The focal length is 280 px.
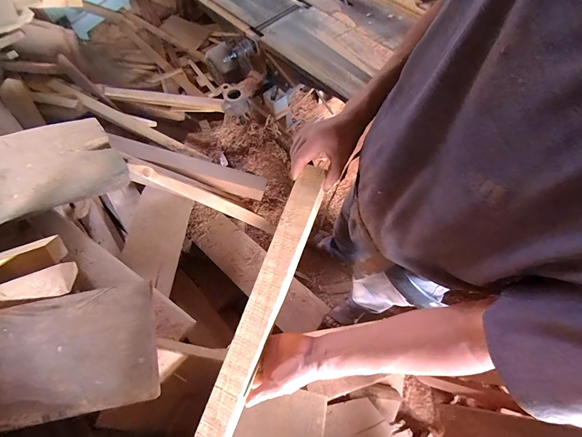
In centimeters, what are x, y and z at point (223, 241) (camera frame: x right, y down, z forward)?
(-28.5, 9.6, 119.6)

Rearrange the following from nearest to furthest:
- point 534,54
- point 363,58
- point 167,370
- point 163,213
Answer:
point 534,54, point 167,370, point 363,58, point 163,213

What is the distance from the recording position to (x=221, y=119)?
1.600 metres

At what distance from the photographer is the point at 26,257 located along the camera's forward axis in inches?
29.39

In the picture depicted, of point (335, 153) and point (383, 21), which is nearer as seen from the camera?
point (335, 153)

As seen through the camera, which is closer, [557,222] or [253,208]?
[557,222]

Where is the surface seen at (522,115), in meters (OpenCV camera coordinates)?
(0.157, -0.070, 0.192)

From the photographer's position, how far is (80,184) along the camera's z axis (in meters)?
0.918

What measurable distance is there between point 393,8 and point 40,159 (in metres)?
1.284

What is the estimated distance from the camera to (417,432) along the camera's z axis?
106.7 centimetres

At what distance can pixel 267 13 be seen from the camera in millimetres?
1044

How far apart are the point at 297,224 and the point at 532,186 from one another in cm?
31.1

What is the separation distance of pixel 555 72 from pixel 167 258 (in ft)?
3.448

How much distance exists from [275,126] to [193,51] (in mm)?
1288

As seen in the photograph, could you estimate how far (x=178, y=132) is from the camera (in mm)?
1690

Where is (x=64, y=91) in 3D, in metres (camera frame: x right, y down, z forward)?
(-1.045, -0.583, 1.302)

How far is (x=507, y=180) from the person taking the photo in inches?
8.39

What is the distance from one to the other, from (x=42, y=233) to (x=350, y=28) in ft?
4.015

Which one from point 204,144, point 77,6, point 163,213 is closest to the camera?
point 163,213

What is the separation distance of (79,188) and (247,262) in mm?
616

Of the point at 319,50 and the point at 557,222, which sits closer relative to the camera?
the point at 557,222

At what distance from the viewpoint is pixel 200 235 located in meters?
1.217

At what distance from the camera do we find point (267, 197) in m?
1.362
